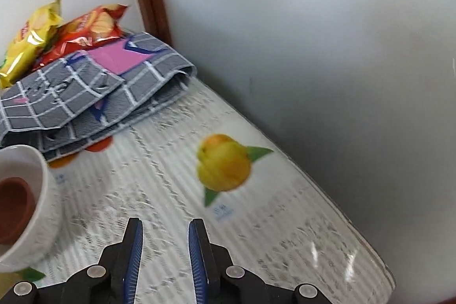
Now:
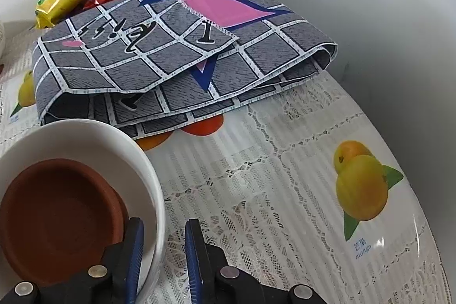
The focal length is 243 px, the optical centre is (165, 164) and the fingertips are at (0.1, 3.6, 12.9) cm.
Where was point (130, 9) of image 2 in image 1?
[58, 71]
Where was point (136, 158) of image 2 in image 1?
[42, 167]
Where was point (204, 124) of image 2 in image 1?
[99, 143]
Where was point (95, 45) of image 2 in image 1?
[34, 100]
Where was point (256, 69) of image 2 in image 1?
[133, 99]
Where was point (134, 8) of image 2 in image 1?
[60, 69]
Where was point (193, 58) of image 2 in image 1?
[91, 100]
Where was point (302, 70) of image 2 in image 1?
[170, 91]
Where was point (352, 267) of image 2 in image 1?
[213, 228]
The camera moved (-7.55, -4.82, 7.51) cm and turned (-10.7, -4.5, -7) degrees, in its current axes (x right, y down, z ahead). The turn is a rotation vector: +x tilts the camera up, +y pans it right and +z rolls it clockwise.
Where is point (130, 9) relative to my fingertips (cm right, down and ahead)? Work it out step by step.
Match in image 1: (58, 71)
Lens distortion: too large to triangulate
Estimated depth ≈ 21.2 cm
Right of the camera ≈ -3.6 cm
Down from the camera ≈ -16.0 cm
Offset = (right, down, depth) - fingertips = (-3.6, -16.0, 21.2) - (0.1, 3.6, 12.9) = (-3.7, -19.6, 8.3) cm
Would the fingertips close on that exact spot? no
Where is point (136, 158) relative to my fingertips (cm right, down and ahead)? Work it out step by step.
Match in image 1: (42, 167)
Lens distortion: too large to triangulate
Estimated depth ≈ 11.8 cm
Right of the camera = (x - centre x) × depth / focal length = (136 - 165) × 11.8 / 243 = -1.4 cm
Down from the camera = (y - centre y) × depth / focal length = (158 - 164) × 11.8 / 243 = -0.3 cm
Offset = (right, down, depth) - fingertips = (-1.4, -0.3, 11.8) - (0.1, 3.6, 12.9) = (-1.5, -3.9, -1.1) cm
Would the fingertips close on that exact spot? no
